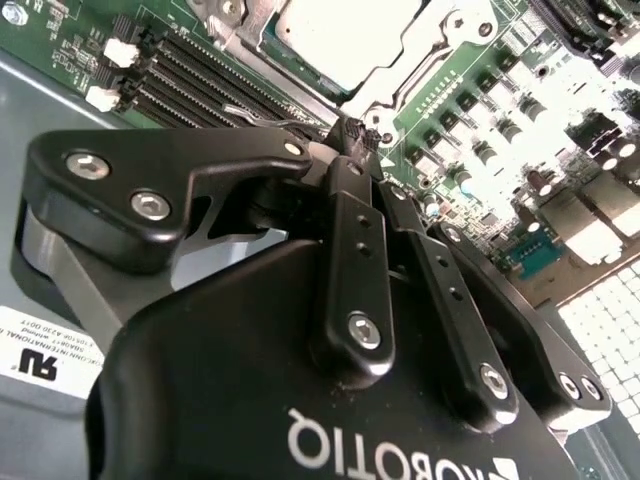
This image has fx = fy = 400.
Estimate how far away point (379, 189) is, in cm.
13.3
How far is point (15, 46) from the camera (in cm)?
15.4
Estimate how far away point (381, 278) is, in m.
0.09
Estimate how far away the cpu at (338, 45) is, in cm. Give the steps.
Physical size ≈ 4.3 cm
Edges: (286, 45), (401, 45)
Apparent size = 401 − 286 = 115 px
Depth = focal length × physical size ÷ apparent size = 400 × 4.3 ÷ 115 = 15.0 cm
